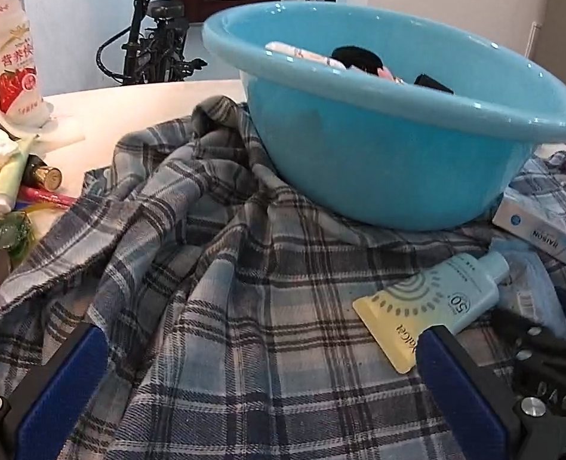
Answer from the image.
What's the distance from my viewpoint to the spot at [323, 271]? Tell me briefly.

I'd say 0.226 m.

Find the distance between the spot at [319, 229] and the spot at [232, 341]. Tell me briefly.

They're about 0.095 m apart.

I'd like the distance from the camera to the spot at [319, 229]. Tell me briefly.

I'd say 0.236 m.

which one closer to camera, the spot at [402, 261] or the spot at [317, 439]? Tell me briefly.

the spot at [317, 439]

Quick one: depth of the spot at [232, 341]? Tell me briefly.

0.176 m, roughly.

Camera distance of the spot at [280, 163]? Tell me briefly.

It's 0.252 m away.

